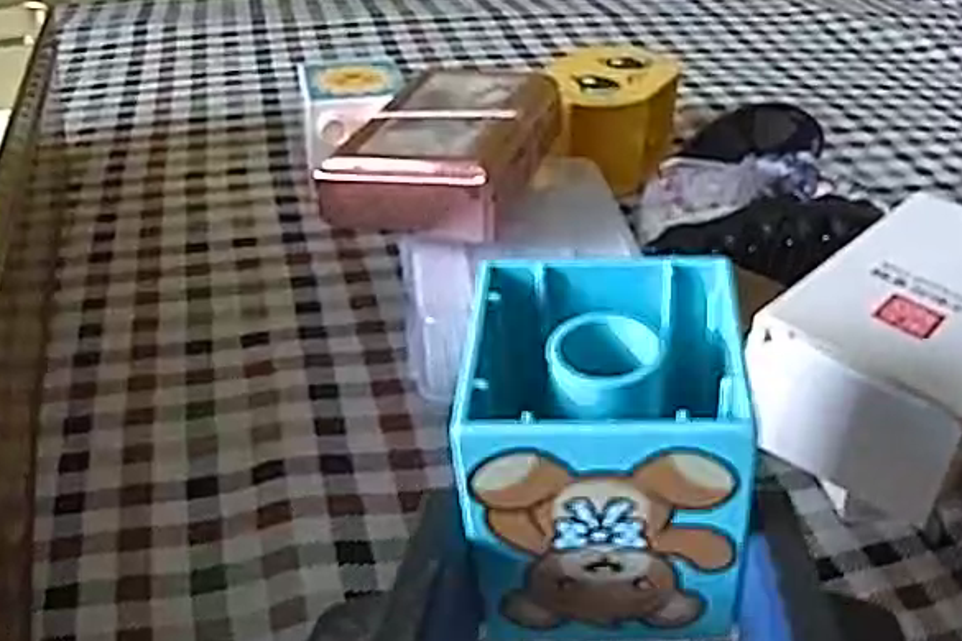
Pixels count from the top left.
max dimension of the turquoise toy block:
1.8 in.
the turquoise toy block physical width:
1.2 in.
camera range to the turquoise toy block:
4.3 in.
